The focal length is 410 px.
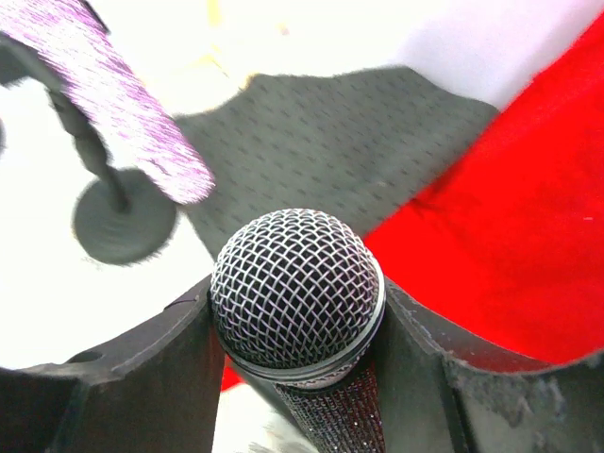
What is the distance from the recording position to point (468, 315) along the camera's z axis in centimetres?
36.2

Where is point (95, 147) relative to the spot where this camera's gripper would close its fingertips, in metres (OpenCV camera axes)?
(-0.158, -0.081, 0.165)

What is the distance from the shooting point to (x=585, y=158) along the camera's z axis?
0.308m

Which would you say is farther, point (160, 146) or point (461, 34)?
point (461, 34)

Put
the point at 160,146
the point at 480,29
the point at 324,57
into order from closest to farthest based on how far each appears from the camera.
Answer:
the point at 160,146 < the point at 480,29 < the point at 324,57

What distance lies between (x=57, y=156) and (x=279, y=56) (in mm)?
317

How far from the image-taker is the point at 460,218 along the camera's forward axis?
0.431 m

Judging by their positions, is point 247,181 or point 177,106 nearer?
point 247,181

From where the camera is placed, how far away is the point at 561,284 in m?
0.285

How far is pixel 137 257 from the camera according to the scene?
0.415 m

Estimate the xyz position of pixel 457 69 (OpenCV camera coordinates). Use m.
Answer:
(0.203, -0.206, 0.535)

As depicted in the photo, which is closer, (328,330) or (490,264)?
(328,330)

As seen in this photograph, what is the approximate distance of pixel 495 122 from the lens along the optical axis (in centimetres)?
43.6

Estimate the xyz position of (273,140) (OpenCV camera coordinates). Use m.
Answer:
(-0.033, -0.098, 0.463)

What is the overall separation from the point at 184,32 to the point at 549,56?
0.460m

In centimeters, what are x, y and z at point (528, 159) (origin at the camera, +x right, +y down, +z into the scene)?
(19.9, -5.8, 35.7)

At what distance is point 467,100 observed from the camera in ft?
1.744

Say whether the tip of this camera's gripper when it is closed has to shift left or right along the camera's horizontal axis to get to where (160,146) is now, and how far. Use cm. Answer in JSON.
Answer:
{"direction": "left", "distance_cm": 9.4}

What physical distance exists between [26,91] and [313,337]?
53.5 centimetres

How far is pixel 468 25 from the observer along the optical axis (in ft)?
1.577

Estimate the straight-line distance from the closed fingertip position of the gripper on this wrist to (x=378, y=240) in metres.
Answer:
0.292

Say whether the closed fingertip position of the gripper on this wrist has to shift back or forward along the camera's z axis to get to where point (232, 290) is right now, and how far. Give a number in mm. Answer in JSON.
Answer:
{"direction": "back", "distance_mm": 38}

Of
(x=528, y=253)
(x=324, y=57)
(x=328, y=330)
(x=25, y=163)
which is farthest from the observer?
(x=324, y=57)

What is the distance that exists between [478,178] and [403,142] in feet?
0.384

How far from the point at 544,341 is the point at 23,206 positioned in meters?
0.493

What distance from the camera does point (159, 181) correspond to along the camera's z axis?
11.67 inches

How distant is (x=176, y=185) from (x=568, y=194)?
298 millimetres
